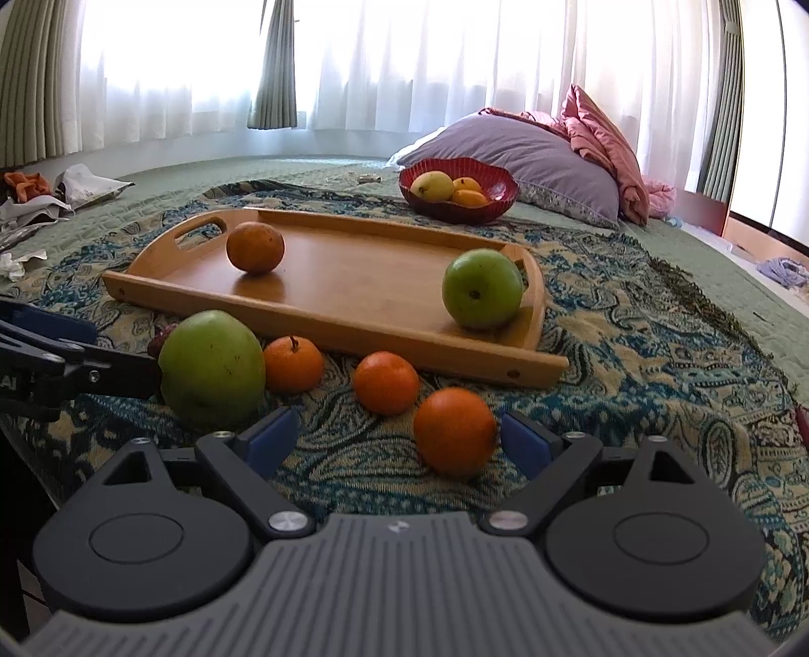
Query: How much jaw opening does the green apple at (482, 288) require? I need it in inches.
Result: 2.2 in
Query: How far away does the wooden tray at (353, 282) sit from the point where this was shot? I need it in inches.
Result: 12.7 in
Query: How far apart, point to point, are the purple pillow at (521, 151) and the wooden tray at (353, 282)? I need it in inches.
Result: 32.8 in
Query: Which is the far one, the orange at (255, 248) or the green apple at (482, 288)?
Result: the orange
